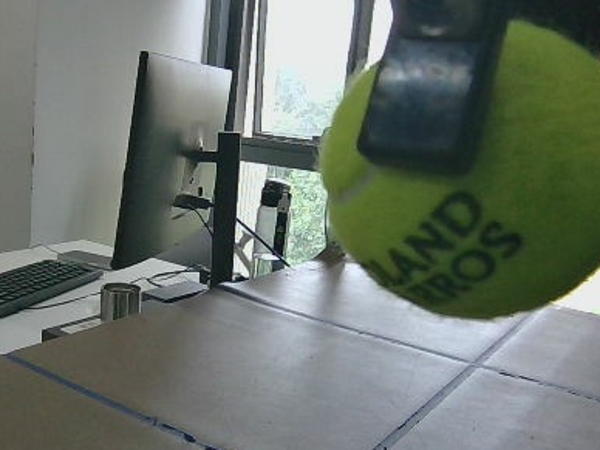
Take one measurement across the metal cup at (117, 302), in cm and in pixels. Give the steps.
Actual size: about 5.4 cm
Edge pixels: (101, 302), (139, 302)
Apparent size = 139 - 101 = 38 px
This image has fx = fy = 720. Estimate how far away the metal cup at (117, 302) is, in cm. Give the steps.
Distance = focal length * actual size / apparent size = 720 * 5.4 / 38 = 102.3 cm
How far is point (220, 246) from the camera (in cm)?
127.3
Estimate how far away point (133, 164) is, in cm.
102.1
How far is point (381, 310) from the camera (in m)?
1.089
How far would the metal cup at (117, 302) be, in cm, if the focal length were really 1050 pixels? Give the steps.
Distance = focal length * actual size / apparent size = 1050 * 5.4 / 38 = 149.2 cm
